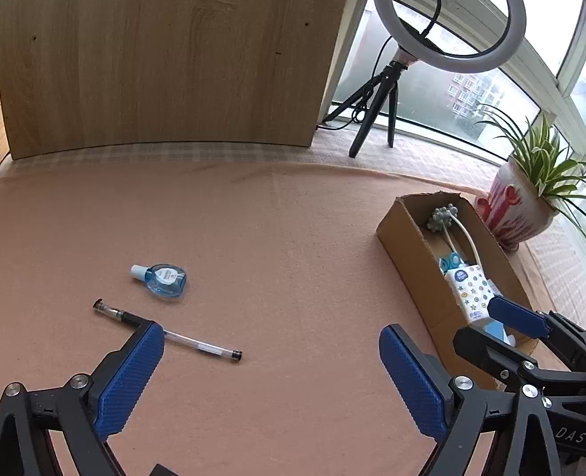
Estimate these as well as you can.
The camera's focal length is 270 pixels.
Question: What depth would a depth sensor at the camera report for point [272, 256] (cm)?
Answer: The camera is 29 cm from point [272, 256].

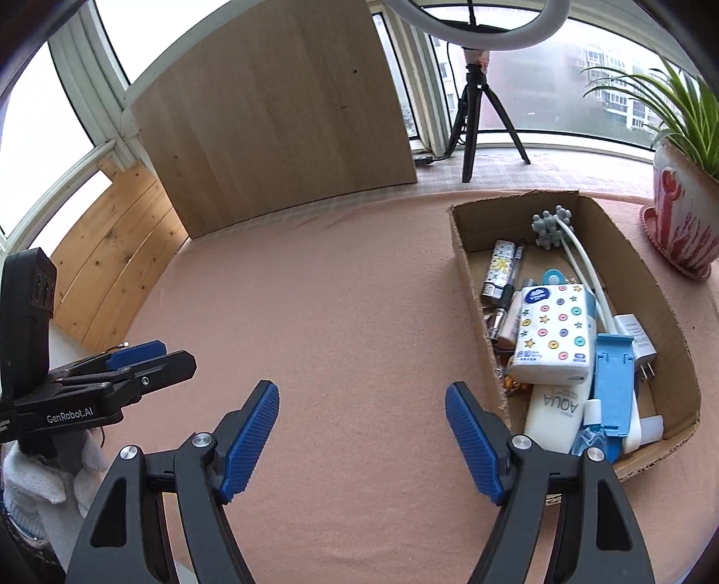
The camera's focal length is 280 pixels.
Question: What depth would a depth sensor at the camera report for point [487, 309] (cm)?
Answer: The camera is 23 cm from point [487, 309].

